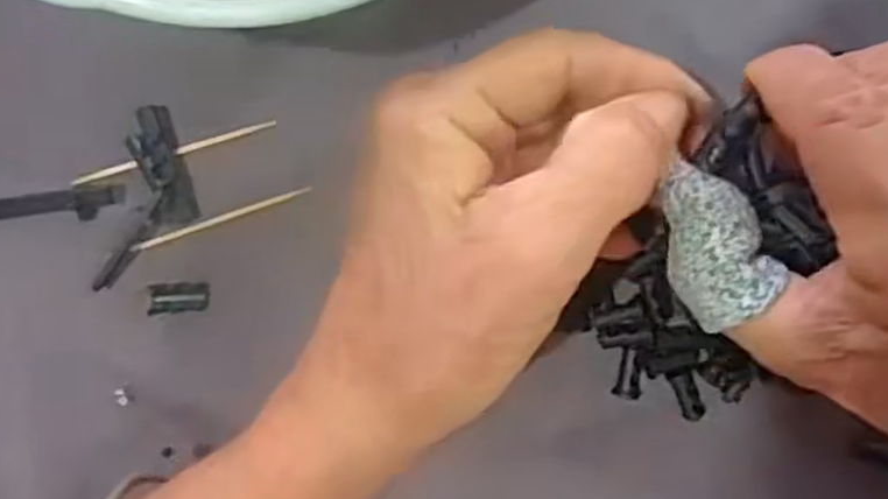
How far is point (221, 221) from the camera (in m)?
0.265
